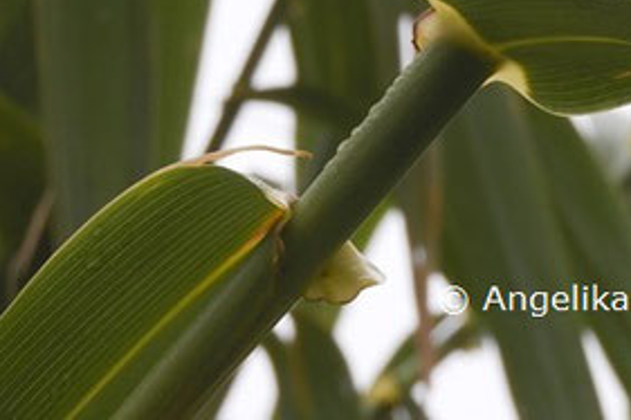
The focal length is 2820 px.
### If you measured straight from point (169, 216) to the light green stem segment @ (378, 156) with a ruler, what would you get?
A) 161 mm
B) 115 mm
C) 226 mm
B)

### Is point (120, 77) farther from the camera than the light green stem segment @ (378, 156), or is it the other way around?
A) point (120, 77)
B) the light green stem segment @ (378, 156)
A)

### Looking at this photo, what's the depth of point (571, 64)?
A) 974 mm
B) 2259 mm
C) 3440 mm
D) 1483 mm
A)

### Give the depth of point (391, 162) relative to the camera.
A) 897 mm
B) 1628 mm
A)

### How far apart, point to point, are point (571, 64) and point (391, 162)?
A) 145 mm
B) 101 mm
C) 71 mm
B)

